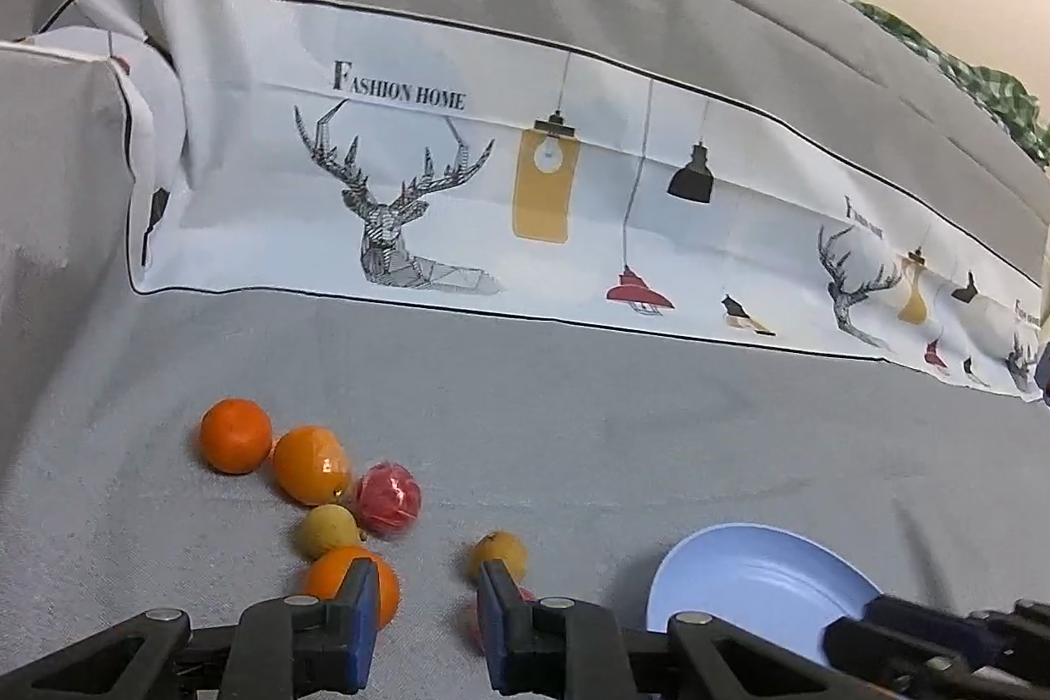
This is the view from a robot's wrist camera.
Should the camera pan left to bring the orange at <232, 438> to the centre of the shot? yes
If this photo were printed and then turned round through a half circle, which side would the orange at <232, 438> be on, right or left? right
